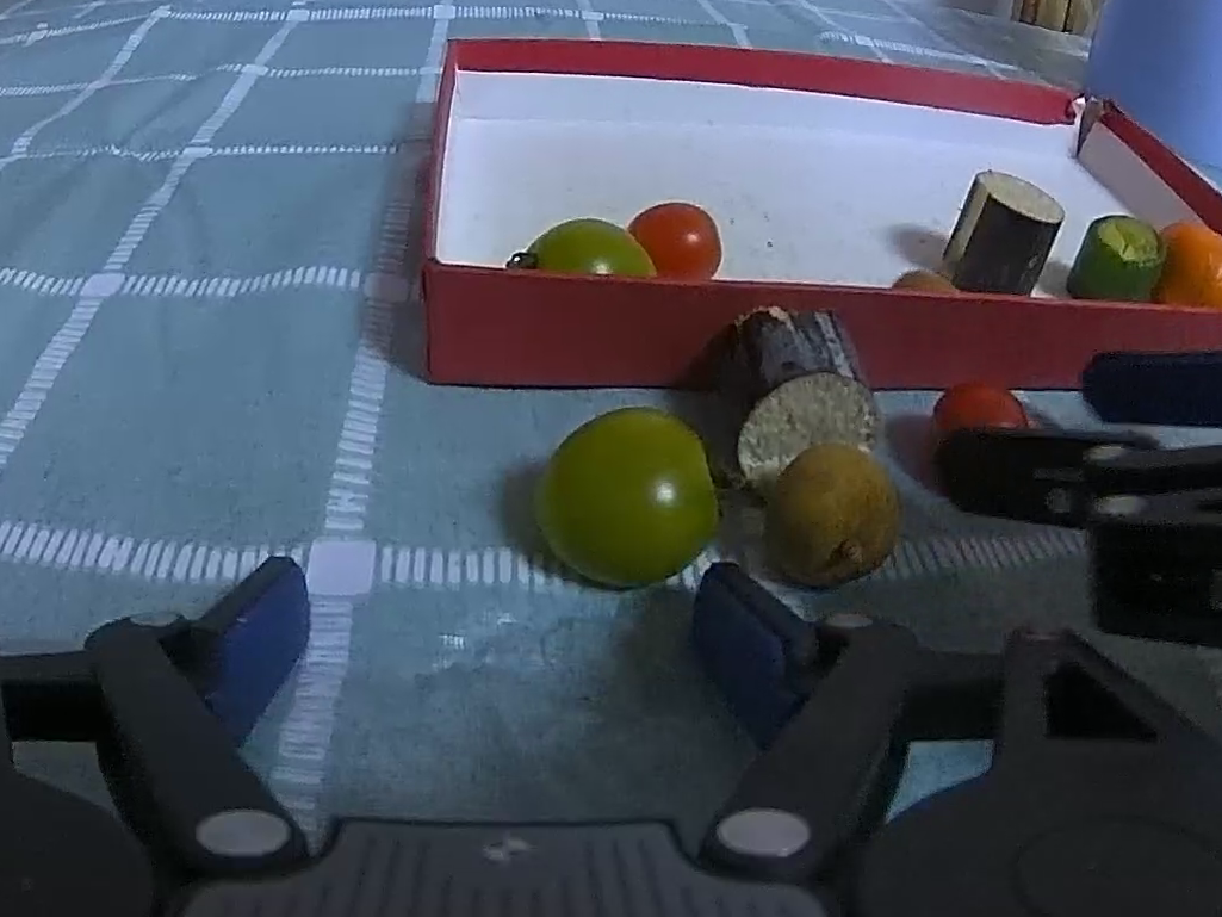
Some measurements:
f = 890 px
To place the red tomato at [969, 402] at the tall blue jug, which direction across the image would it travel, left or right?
Right.
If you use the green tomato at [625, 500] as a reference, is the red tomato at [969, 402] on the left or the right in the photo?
Right.
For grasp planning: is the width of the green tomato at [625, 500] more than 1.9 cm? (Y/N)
Y.
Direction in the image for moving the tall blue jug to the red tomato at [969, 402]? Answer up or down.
Down.
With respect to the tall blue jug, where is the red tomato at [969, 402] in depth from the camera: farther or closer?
Closer.
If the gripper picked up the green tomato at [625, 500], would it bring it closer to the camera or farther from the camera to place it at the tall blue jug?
Farther.
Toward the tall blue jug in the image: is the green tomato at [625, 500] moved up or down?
Up.
